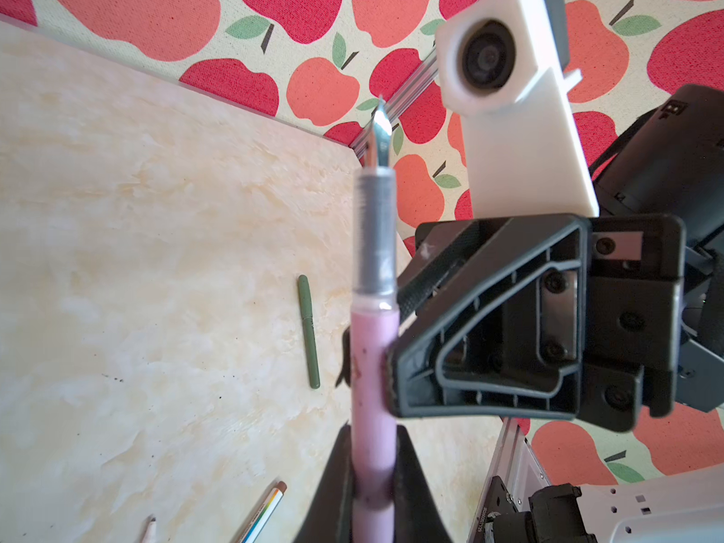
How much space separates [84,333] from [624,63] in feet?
2.723

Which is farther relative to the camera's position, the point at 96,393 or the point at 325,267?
the point at 325,267

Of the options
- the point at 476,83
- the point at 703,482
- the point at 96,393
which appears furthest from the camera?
the point at 703,482

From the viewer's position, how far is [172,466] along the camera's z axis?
0.775ft

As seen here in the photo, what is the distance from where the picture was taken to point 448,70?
0.116 m

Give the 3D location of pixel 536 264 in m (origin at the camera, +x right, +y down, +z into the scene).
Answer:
(0.053, -0.002, 0.091)

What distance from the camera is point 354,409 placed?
7.4 cm

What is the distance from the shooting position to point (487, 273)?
0.279 ft

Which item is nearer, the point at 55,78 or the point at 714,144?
the point at 714,144

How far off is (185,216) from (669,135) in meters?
0.402

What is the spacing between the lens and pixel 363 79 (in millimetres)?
667

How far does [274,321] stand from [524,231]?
1.029 ft

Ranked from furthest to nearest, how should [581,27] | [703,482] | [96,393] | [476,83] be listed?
[581,27] → [703,482] → [96,393] → [476,83]

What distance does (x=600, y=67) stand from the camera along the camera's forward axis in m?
0.537

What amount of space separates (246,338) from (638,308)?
31.8 centimetres

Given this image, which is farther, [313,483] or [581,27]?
[581,27]

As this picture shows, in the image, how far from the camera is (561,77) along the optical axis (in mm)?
101

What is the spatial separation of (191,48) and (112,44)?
0.094 metres

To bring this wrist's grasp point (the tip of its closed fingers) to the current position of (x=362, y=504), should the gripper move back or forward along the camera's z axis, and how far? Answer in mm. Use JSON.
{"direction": "back", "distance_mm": 21}

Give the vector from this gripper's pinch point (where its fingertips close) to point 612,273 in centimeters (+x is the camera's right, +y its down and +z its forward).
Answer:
(8.8, -4.8, 1.1)

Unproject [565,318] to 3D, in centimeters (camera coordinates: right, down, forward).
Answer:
(6.8, 1.5, 10.0)

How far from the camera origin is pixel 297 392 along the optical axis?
339mm

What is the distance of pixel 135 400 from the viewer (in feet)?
0.784

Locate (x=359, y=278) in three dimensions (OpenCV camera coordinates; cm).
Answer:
(-0.1, 0.1, 6.9)

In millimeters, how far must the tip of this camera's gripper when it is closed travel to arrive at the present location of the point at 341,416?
293

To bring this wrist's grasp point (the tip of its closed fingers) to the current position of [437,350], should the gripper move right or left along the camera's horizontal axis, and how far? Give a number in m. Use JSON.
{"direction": "right", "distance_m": 0.017}

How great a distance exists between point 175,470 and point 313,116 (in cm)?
65.1
